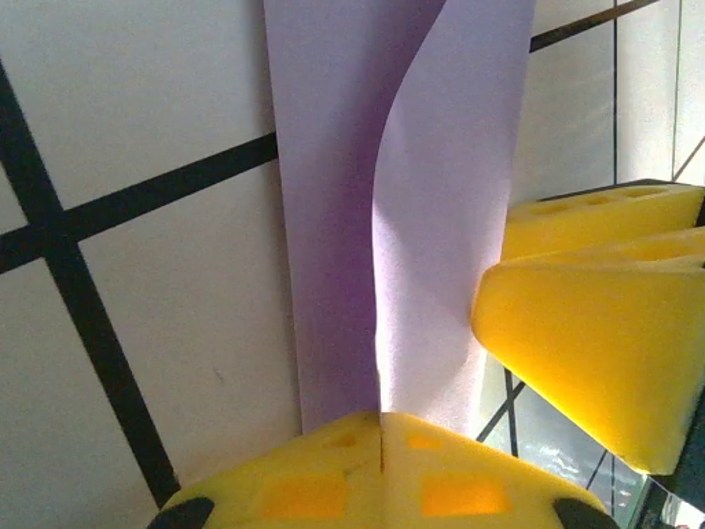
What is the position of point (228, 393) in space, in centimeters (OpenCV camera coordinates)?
(-1.9, 2.0, 8.6)

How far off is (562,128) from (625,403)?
0.110 meters

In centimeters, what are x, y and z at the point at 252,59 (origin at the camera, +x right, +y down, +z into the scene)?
(-1.5, -3.0, 7.9)

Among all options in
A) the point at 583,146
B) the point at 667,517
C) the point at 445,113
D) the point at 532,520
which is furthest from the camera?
the point at 667,517

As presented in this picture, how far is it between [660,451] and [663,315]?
0.81 inches

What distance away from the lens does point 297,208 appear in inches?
3.55

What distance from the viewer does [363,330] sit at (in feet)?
0.349

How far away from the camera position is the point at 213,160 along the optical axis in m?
0.077

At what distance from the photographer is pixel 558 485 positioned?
0.068 meters

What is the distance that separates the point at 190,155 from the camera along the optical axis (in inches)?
2.92

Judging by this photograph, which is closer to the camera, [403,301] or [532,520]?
[532,520]

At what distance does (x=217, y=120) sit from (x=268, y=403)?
0.154 feet

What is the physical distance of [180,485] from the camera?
0.270 feet

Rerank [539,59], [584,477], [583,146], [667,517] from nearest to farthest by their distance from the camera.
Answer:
[539,59]
[583,146]
[584,477]
[667,517]

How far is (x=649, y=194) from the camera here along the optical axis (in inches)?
5.27

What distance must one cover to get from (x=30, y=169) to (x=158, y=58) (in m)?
0.021

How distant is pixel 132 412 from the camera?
0.074 metres

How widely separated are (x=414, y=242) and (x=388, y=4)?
0.146 feet

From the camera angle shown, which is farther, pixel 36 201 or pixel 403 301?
pixel 403 301

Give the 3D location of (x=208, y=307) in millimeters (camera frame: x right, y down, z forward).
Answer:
(-21, 6, 81)

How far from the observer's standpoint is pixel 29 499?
2.60 inches

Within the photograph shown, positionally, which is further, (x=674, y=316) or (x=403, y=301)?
(x=403, y=301)

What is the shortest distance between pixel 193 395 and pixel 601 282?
0.065m
